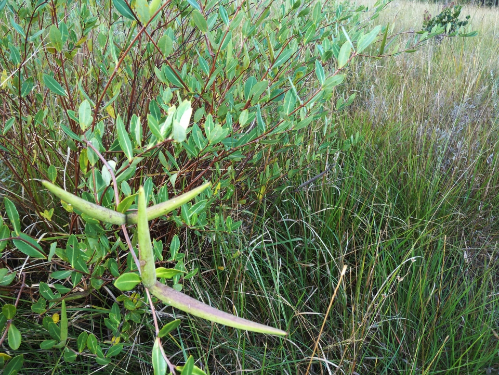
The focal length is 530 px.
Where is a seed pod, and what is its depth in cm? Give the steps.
Position in the image: (208, 310)
Opposite edges: (149, 289), (284, 335)
Apparent span = √((284 - 149)² + (335 - 289)²) = 143 px
True span ≈ 8.5 cm
Depth = focal length · true span / apparent span = 530 · 8.5 / 143 = 31.5 cm
